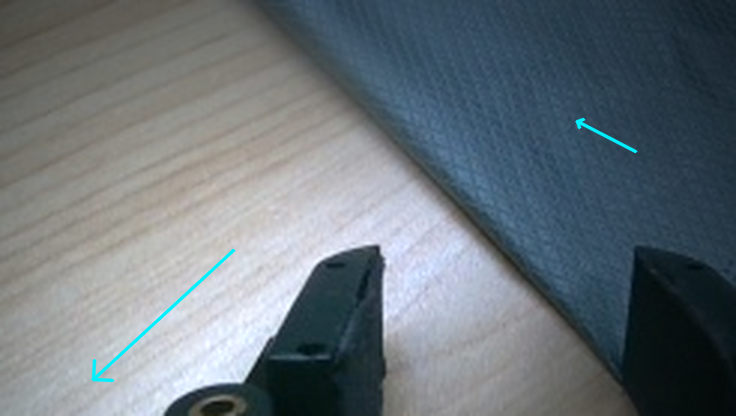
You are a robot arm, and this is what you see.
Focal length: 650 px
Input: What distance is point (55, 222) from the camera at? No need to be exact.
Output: 13 centimeters
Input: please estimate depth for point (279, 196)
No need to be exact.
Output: 13 centimeters
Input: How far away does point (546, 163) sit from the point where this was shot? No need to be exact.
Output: 13 centimeters
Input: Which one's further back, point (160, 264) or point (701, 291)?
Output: Point (160, 264)
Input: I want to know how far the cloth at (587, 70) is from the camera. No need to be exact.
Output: 14 centimeters
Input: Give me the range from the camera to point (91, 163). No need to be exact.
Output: 14 centimeters
